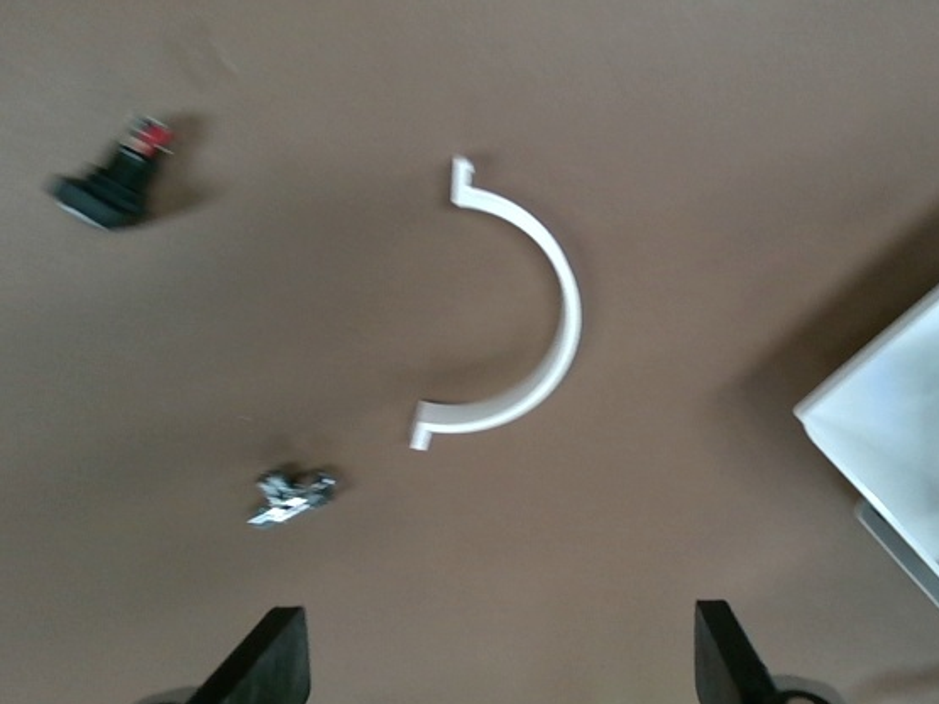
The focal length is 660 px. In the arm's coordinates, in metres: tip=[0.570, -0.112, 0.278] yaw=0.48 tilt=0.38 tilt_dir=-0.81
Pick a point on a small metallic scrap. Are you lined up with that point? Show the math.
Small metallic scrap: pixel (291, 495)
Where the gripper would land: (479, 274)
Gap right in the picture ≈ -0.141 m
Gap up in the picture ≈ -0.146 m
Picture right, in the arm's axes = (cos(yaw), sin(yaw)) = (cos(0.48), sin(0.48)) = (0.887, 0.462)
Picture up, in the arm's axes = (-sin(yaw), cos(yaw)) = (-0.462, 0.887)
Move = gap right × picture right + gap up × picture up = -0.141 × (0.887, 0.462) + (-0.146) × (-0.462, 0.887) = (-0.058, -0.195) m
New position = tip + move = (0.570, -0.112) + (-0.058, -0.195) = (0.512, -0.307) m
Distance to move = √((-0.058)² + (-0.195)²) = 0.203 m
Lined up (within 0.02 m)? 0.203 ≥ 0.02, so no
